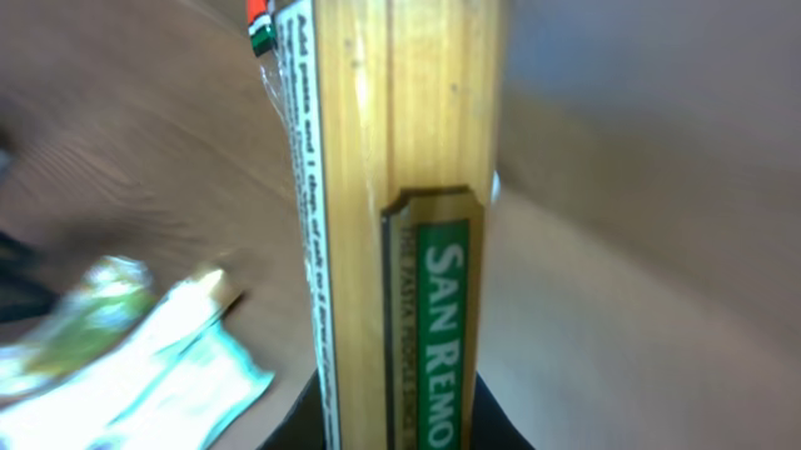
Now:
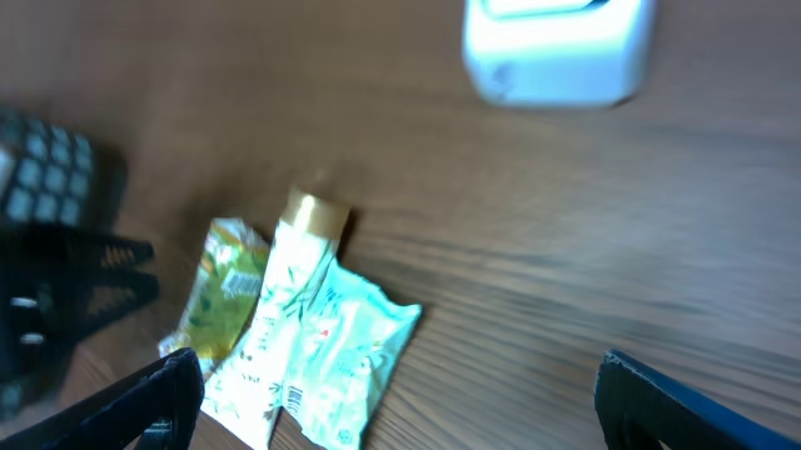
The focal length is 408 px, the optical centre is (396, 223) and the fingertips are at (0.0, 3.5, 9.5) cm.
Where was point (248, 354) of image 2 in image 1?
[87, 387]
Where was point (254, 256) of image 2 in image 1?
[140, 301]
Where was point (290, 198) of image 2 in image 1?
[200, 266]
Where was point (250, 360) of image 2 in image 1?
[89, 393]
